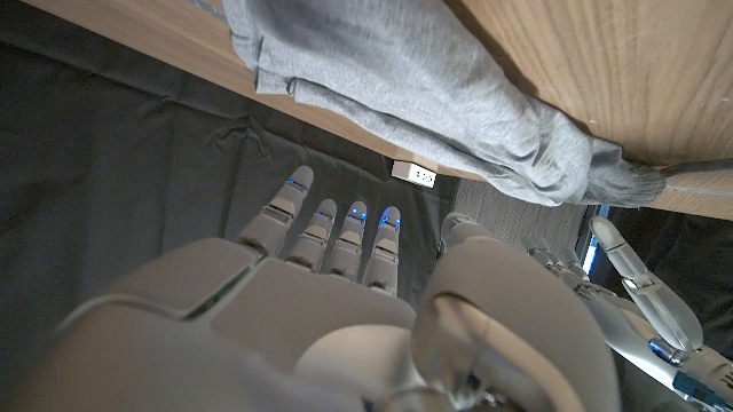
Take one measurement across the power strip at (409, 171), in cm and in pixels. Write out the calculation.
Physical span ≈ 14.2 cm
Edges: (393, 166), (434, 180)
Span in the image = sqrt((434 - 393)^2 + (180 - 166)^2) = 43 px
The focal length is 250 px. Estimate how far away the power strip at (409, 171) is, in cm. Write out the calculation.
Distance from the camera = focal length * physical span / span in the image = 250 * 14.2 / 43 = 82.6 cm
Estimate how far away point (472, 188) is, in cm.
158.2
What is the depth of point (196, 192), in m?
0.451
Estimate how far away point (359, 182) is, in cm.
69.9
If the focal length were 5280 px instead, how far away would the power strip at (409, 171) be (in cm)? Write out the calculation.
Distance from the camera = focal length * physical span / span in the image = 5280 * 14.2 / 43 = 1743.6 cm
